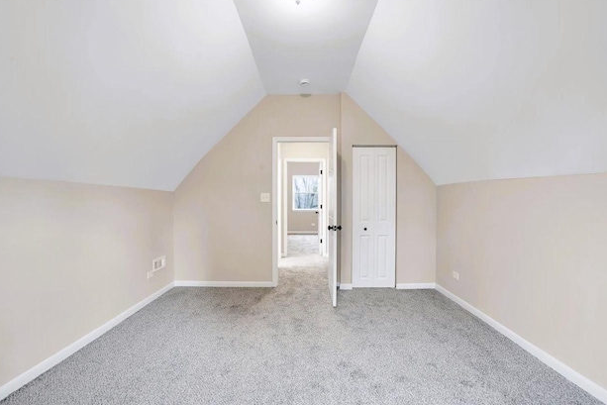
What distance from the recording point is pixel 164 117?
254 cm

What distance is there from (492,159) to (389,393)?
2058 mm

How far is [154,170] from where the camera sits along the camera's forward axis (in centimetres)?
311

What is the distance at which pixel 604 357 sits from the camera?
1687mm

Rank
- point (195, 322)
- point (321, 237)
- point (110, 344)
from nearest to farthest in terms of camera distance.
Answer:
point (110, 344) → point (195, 322) → point (321, 237)

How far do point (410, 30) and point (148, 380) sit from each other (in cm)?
305

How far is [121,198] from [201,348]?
1.66m

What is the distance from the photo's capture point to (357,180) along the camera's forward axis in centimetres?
380

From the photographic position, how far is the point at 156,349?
7.44ft

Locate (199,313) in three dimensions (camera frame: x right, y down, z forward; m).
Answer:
(-1.10, 1.18, 2.97)

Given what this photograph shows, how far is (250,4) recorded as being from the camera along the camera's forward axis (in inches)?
81.7

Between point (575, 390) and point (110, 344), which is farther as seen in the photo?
point (110, 344)

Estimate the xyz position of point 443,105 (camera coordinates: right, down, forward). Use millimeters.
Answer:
(1189, -825, 2393)

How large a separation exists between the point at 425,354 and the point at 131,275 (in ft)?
9.53

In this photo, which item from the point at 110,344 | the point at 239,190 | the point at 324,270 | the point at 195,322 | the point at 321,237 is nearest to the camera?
the point at 110,344

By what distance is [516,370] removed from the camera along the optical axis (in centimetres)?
197

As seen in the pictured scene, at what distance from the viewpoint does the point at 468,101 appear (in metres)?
2.13

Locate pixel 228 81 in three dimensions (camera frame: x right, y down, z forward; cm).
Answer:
(-77, -123, 287)

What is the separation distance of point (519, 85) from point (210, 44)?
2200mm

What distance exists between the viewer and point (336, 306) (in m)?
3.16

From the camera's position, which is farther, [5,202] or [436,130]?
[436,130]

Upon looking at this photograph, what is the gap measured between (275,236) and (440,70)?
2703mm

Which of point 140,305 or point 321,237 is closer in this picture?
point 140,305
